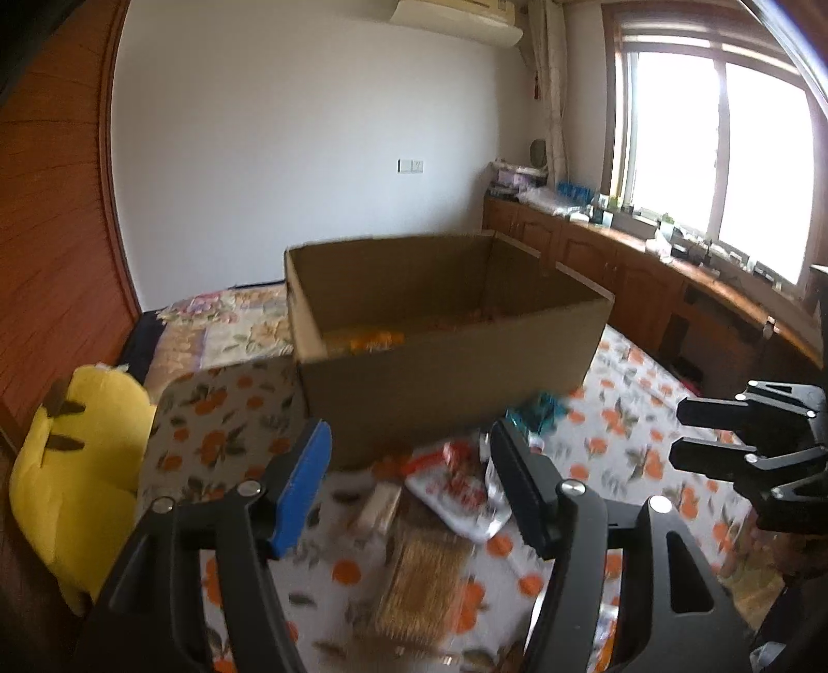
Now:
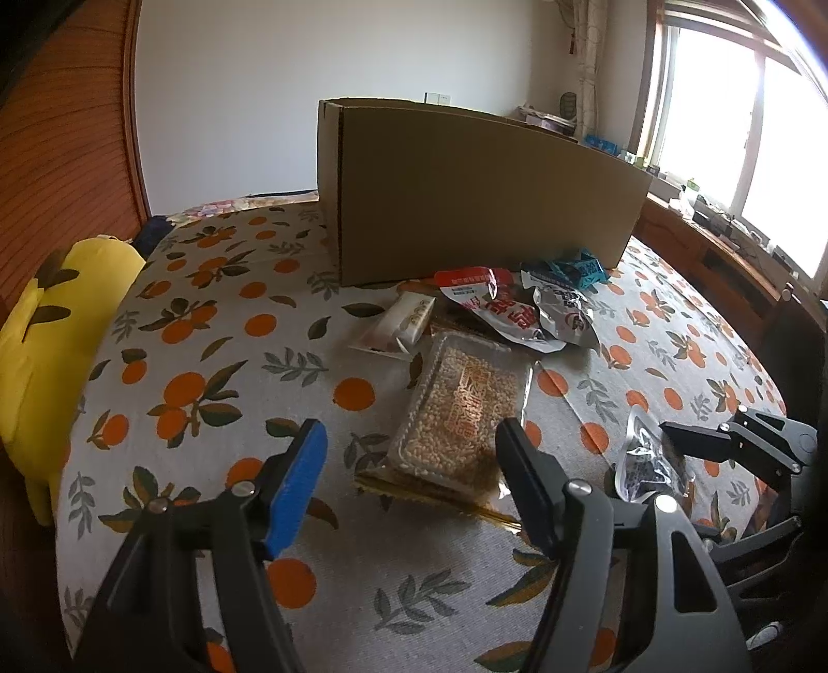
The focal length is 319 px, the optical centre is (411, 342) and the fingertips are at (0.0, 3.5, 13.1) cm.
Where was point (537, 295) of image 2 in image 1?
[489, 471]
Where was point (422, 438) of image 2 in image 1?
[391, 612]
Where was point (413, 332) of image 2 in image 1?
[385, 524]
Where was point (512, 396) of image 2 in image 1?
[456, 574]
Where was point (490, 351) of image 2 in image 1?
[439, 543]
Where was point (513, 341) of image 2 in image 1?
[458, 531]
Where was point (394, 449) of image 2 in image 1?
[374, 619]
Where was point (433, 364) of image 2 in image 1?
[397, 560]
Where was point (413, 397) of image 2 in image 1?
[385, 582]
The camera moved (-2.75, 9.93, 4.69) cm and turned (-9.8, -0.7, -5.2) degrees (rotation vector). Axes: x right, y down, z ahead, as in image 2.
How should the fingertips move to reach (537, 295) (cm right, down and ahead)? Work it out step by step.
Match in image 1: (489, 471)
Lens distortion: too large to triangulate
Depth: about 20.5 cm
Right of the camera: about 8.7 cm
Down from the camera: about -3.2 cm
Offset = (right, down, depth) - fingertips = (8.7, -3.2, 20.5) - (0.0, 3.5, 13.1) = (8.7, -6.7, 7.4) cm
Between the fingers? no
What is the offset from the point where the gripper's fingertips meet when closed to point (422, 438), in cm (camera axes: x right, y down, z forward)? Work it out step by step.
Match in image 1: (391, 612)
Lens distortion: too large to triangulate
Depth: about 12.1 cm
Right of the camera: about 0.4 cm
Down from the camera: about 3.8 cm
Offset = (right, down, depth) - fingertips = (0.4, 3.8, 12.1) - (0.0, 3.5, 13.1) = (0.4, 0.3, -1.0) cm
Between the fingers? yes
